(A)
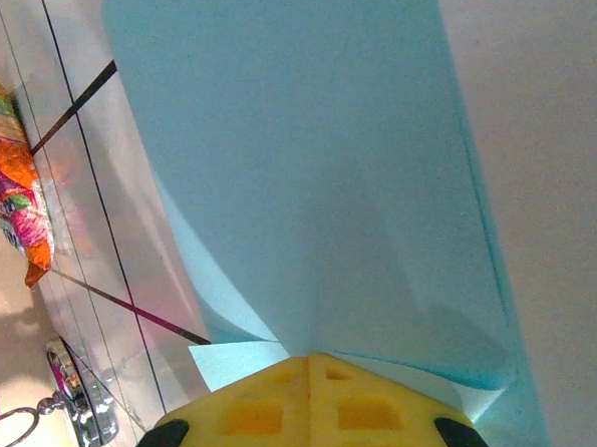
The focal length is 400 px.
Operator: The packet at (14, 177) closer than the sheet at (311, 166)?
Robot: no
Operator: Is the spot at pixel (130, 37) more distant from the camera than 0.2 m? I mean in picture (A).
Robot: no
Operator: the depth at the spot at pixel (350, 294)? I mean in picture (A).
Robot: 0.079 m
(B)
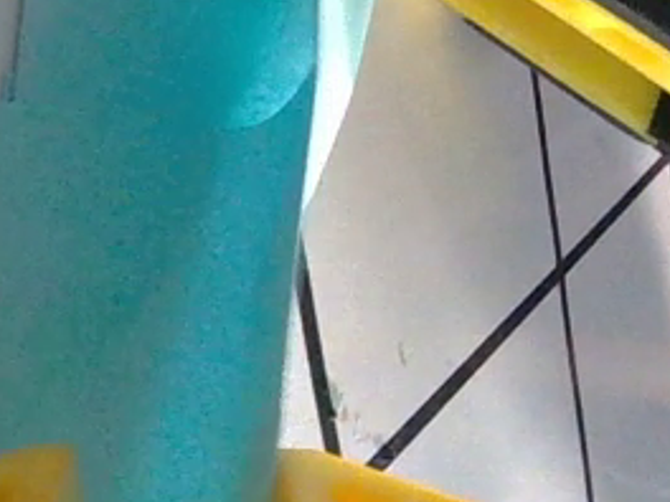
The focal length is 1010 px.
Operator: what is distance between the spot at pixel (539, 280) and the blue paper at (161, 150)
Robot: 0.134 m
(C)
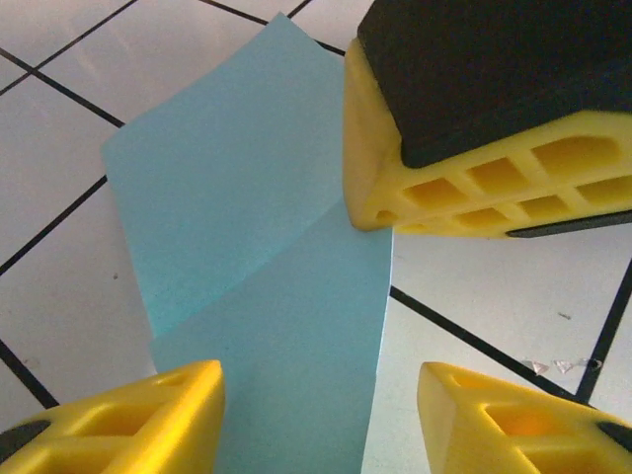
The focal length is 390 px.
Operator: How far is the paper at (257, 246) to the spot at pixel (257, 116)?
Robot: 0.072 m
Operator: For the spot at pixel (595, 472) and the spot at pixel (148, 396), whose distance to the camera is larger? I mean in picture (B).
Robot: the spot at pixel (595, 472)
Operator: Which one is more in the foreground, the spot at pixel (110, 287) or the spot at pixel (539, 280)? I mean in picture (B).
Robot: the spot at pixel (110, 287)
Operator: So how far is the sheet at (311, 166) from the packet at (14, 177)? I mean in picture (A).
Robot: 0.294 m
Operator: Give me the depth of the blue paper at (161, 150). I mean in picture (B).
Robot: 0.114 m
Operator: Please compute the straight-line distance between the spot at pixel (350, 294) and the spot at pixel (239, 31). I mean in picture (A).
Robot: 0.057 m
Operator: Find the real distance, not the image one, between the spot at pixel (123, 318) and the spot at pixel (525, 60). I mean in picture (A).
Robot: 0.226 m
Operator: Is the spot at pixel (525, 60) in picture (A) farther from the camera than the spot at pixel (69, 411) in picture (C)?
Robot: no
